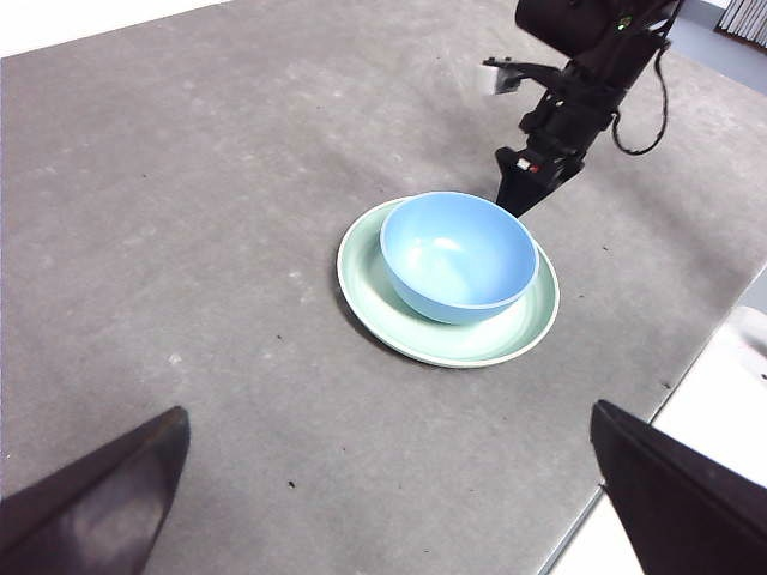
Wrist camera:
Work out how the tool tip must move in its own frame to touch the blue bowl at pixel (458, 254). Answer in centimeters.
Measured from the fingertips in the gripper frame, the blue bowl at pixel (458, 254) lies 6.3 centimeters to the right, 8.2 centimeters down and 39.8 centimeters forward.
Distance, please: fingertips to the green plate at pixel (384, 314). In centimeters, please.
Something like 34.5 centimeters.
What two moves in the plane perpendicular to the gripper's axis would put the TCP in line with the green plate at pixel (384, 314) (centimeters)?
You'd move 0.8 centimeters to the left and 11.4 centimeters down.
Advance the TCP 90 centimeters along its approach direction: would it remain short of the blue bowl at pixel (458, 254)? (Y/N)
N.
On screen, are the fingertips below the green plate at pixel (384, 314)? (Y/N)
Y.
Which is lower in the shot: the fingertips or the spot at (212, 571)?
In the shot, the spot at (212, 571) appears lower than the fingertips.
